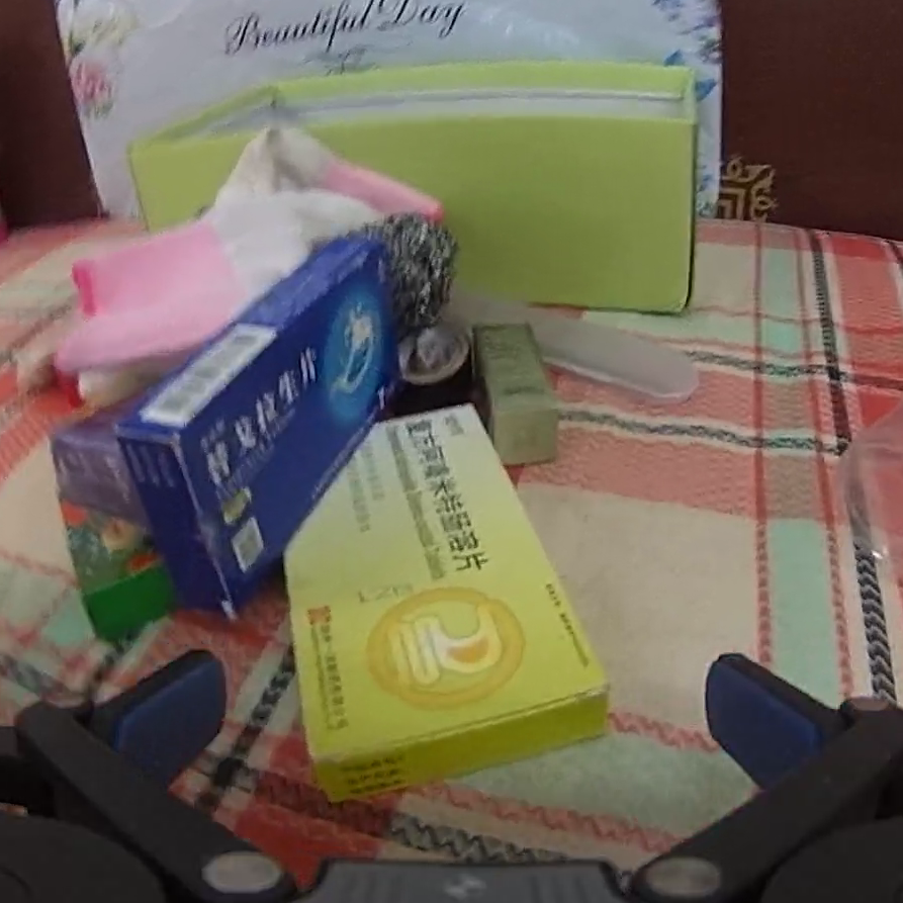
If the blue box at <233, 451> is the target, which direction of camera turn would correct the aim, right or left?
left
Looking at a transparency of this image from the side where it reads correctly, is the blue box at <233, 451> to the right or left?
left
